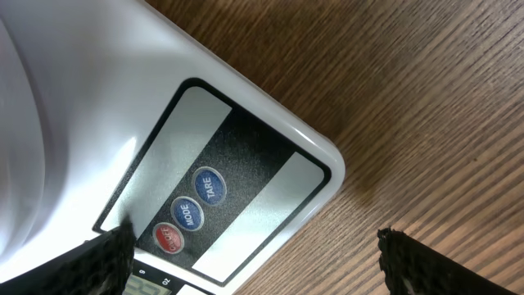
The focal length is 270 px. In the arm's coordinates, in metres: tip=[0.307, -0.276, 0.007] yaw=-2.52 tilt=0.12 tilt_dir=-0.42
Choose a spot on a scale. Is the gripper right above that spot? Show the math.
Scale: pixel (177, 148)
Where the gripper would land: (260, 237)
Offset right in the picture ≈ -0.026 m
Offset up in the picture ≈ 0.036 m
Picture right, in the arm's axes = (cos(yaw), sin(yaw)) = (cos(-2.52), sin(-2.52)) = (-0.813, -0.582)
Picture up, in the arm's axes = (-sin(yaw), cos(yaw)) = (0.582, -0.813)
Move = offset right × picture right + offset up × picture up = -0.026 × (-0.813, -0.582) + 0.036 × (0.582, -0.813) = (0.042, -0.014) m
Target = tip + move = (0.307, -0.276) + (0.042, -0.014) = (0.349, -0.290) m
Distance to move = √(0.042² + (-0.014)²) = 0.044 m
Lined up (within 0.02 m)? 0.044 ≥ 0.02, so no
